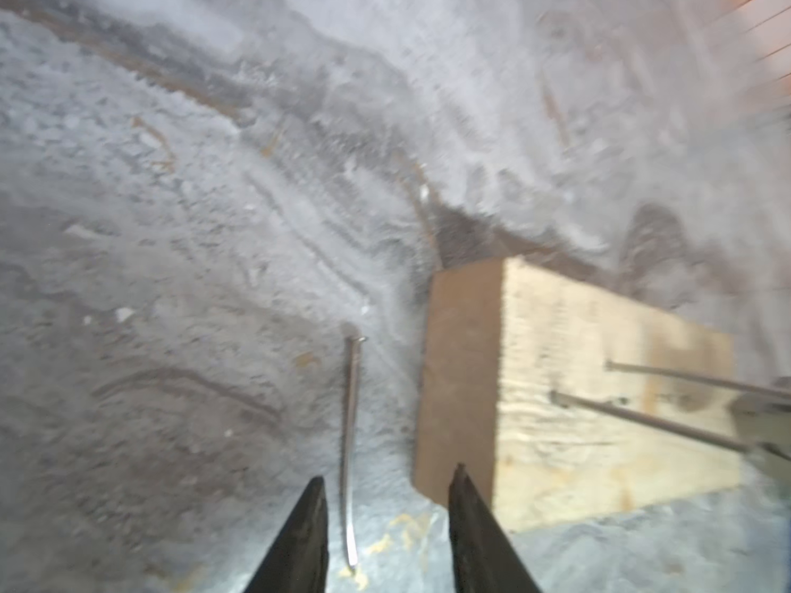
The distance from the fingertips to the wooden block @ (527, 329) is 6.2 cm.
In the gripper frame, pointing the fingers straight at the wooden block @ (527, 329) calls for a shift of 4.5 cm right and 2.3 cm up.
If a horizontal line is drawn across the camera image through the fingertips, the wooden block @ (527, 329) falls above it.
